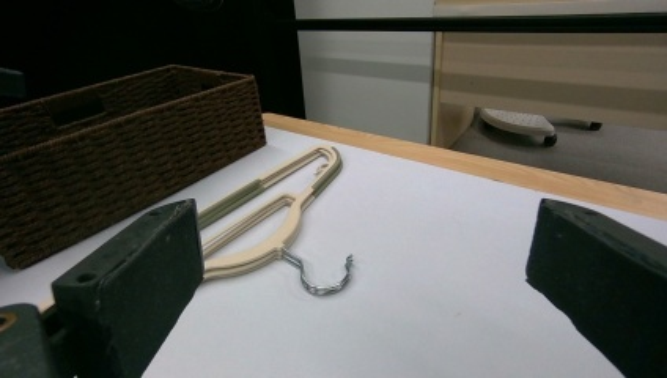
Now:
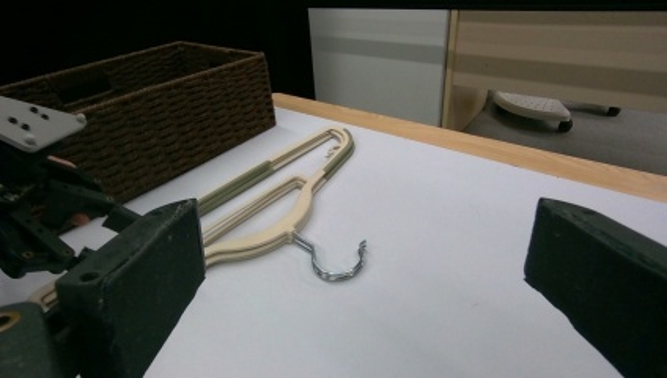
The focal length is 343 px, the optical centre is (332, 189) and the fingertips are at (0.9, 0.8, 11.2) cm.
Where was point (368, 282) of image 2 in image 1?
[356, 295]
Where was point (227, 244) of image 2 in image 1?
[217, 261]
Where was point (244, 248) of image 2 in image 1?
[235, 264]
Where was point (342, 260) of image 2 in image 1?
[329, 274]
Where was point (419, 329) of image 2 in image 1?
[405, 339]
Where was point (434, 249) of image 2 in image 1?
[420, 262]
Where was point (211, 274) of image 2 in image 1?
[201, 291]
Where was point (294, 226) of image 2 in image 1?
[284, 242]
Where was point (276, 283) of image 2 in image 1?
[266, 298]
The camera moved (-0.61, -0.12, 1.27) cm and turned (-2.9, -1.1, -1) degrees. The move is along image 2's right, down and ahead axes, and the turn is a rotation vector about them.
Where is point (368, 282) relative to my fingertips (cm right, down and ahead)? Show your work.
Match in image 1: (356, 295)
Lens distortion: small
With the camera's turn undone = (356, 295) rotated by (2.9, 1.1, 1) degrees = (361, 277)
Disparity in x = 361 - 368 = -7 px, too small to triangulate
Estimated depth ≈ 29.7 cm
Right of the camera = (x - centre x) * depth / focal length = (368 - 332) * 29.7 / 343 = 3.1 cm
Down from the camera = (y - centre y) * depth / focal length = (282 - 189) * 29.7 / 343 = 8.1 cm
Offset = (right, down, depth) - fingertips = (3.1, 8.1, 29.7) - (0.9, 0.8, 11.2) = (2.2, 7.3, 18.5) cm
Would the fingertips close on that exact spot? no
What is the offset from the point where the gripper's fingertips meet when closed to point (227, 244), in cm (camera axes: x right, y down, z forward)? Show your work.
Match in image 1: (217, 261)
Lens distortion: small
With the camera's turn undone = (217, 261) rotated by (2.9, 1.1, 1) degrees = (224, 241)
Disparity in x = 224 - 227 = -3 px, too small to triangulate
Estimated depth ≈ 34.4 cm
Right of the camera = (x - centre x) * depth / focal length = (227 - 332) * 34.4 / 343 = -10.5 cm
Down from the camera = (y - centre y) * depth / focal length = (244 - 189) * 34.4 / 343 = 5.5 cm
Offset = (right, down, depth) - fingertips = (-10.5, 5.5, 34.4) - (0.9, 0.8, 11.2) = (-11.4, 4.7, 23.2) cm
Would the fingertips close on that exact spot? no
